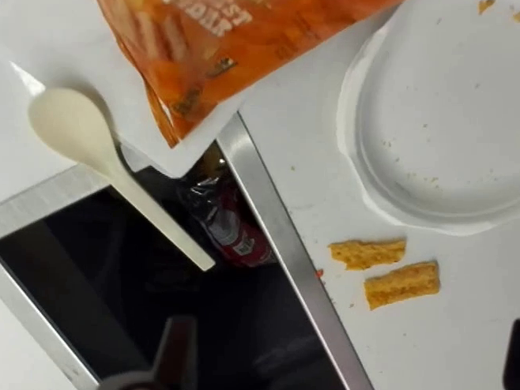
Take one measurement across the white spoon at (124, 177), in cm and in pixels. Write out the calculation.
Physical size ≈ 13.9 cm
Edges: (41, 94), (212, 265)
Size in the image = √((212 − 41)² + (265 − 94)²) = 242 px
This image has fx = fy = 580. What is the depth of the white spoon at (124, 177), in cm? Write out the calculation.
Distance = focal length × physical size / size in the image = 580 × 13.9 / 242 = 33.3 cm
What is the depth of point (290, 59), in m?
0.284
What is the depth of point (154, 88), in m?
0.278
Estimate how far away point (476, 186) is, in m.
0.340
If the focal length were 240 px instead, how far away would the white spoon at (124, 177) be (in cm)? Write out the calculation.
Distance = focal length × physical size / size in the image = 240 × 13.9 / 242 = 13.8 cm
